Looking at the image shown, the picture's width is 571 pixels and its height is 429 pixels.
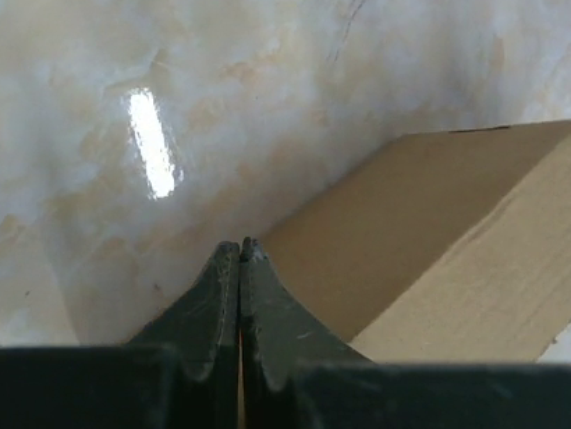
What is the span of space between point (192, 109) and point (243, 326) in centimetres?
13.3

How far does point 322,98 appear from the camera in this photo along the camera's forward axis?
244 millimetres

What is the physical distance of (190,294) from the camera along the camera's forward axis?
10.3 centimetres

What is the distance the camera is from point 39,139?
0.17 m

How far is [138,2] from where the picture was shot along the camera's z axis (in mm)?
187

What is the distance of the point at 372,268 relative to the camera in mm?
174

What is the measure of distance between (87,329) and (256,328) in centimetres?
12.7

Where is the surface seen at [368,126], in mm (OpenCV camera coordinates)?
(39, -42, 263)

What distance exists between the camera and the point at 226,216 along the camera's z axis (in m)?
0.22

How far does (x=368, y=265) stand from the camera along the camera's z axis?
0.580 feet

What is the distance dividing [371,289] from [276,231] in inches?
3.10

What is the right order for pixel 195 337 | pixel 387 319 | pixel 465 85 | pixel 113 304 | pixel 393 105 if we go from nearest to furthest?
pixel 195 337
pixel 387 319
pixel 113 304
pixel 393 105
pixel 465 85

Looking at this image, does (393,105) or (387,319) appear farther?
(393,105)

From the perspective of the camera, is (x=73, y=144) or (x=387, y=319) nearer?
(x=387, y=319)

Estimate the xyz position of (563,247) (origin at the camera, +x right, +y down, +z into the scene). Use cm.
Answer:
(9.0, 1.0, 18.6)

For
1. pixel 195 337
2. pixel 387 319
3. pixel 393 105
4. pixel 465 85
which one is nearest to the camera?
pixel 195 337

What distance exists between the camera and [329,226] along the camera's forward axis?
21.7 centimetres

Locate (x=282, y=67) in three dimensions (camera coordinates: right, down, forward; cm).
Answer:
(-0.2, -6.2, 22.8)

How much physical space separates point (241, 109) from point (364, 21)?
79 millimetres

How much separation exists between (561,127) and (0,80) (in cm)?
19.2

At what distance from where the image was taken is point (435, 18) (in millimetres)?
281

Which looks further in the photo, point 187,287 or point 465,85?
point 465,85
